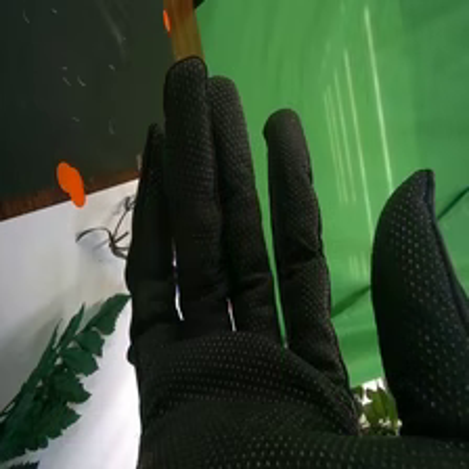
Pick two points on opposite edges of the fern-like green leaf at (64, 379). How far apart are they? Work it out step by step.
Real size: about 3.5 cm
Endpoints: (39, 363), (89, 396)
Apparent size = sqrt((89 - 39)^2 + (396 - 363)^2) = 60 px
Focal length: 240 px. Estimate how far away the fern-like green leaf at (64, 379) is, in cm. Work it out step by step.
Distance = focal length * real size / apparent size = 240 * 3.5 / 60 = 14.0 cm
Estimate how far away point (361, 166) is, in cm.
119.2
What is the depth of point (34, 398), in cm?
12.9
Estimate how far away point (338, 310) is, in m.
1.308
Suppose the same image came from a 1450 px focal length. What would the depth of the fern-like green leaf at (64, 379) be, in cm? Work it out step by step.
Distance = focal length * real size / apparent size = 1450 * 3.5 / 60 = 84.6 cm
